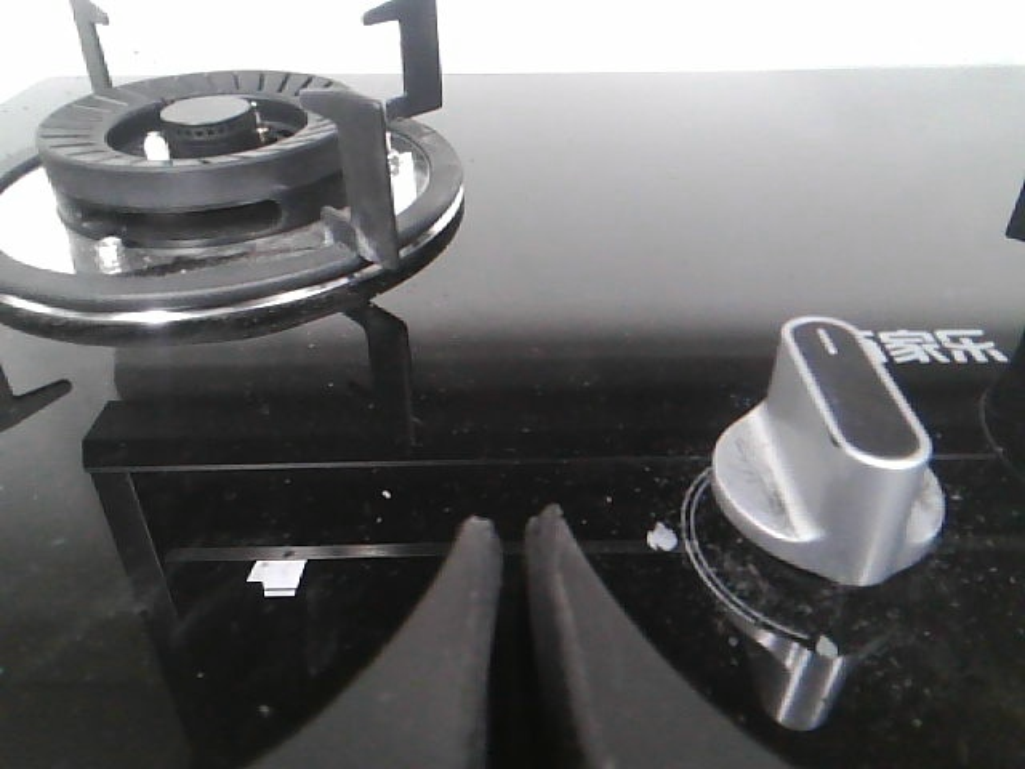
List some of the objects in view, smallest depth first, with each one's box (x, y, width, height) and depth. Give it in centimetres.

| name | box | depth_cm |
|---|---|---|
| silver stove knob | [713, 317, 232, 269] | 14.2 |
| black gas burner | [0, 0, 463, 343] | 26.4 |

